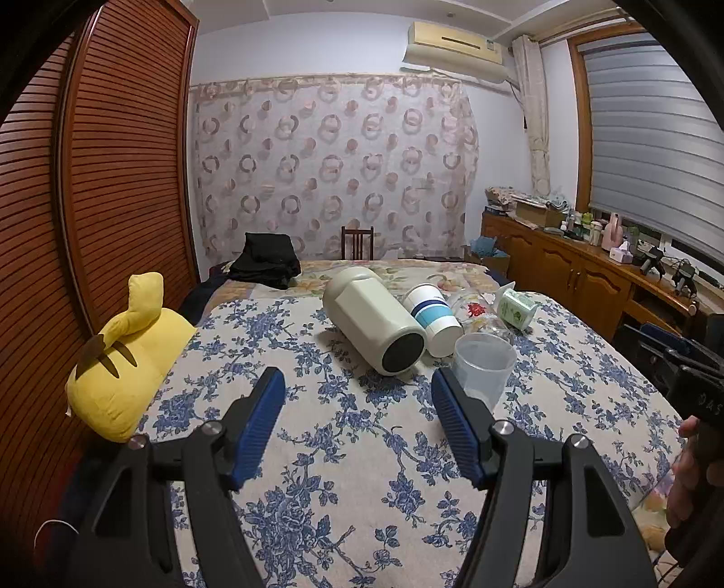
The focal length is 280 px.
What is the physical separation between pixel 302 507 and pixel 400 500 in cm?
7.5

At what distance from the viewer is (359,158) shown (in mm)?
1917

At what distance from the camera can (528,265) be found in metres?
1.64

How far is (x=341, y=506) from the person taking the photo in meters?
0.17

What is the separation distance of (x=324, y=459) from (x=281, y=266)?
1.08 m

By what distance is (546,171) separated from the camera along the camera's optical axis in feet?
5.47

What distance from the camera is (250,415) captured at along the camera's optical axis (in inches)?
3.19

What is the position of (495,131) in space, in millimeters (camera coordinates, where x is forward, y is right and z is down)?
(1871, 1162, -1463)

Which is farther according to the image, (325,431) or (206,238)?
(206,238)

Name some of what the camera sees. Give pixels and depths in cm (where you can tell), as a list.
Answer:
- clear plastic cup (483, 369)
- fallen beige canister (375, 319): 29.6 cm

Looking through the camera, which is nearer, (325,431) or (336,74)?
(325,431)

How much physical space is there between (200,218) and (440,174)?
1.98 m

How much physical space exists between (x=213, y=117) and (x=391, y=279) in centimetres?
187.6

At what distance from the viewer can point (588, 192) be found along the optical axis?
1400mm

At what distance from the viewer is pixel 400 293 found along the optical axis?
1186 millimetres

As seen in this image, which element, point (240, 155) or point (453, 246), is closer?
point (240, 155)

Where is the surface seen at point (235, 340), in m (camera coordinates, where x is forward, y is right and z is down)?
(0.366, -0.178, 0.057)

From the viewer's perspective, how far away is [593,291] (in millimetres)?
1076
